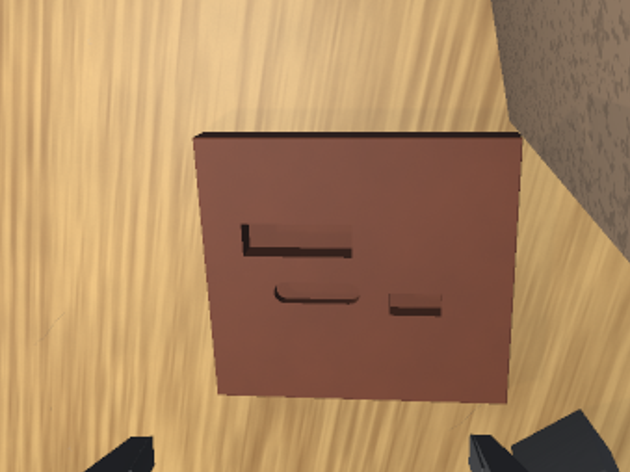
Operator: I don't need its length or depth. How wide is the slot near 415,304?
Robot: about 0.4 in
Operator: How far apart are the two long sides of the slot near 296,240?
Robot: about 0.6 in
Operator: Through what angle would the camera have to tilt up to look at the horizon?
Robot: about 69°
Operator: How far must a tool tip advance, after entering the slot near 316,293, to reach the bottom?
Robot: about 0.2 in
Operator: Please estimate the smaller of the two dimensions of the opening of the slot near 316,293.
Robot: about 0.4 in
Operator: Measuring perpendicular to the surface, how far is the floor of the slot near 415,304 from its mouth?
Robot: about 0.3 in
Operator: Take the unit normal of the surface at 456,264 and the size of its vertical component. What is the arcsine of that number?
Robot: about 90°
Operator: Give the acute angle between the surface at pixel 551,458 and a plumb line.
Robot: about 0°
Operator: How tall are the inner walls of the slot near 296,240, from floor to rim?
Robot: about 0.5 in
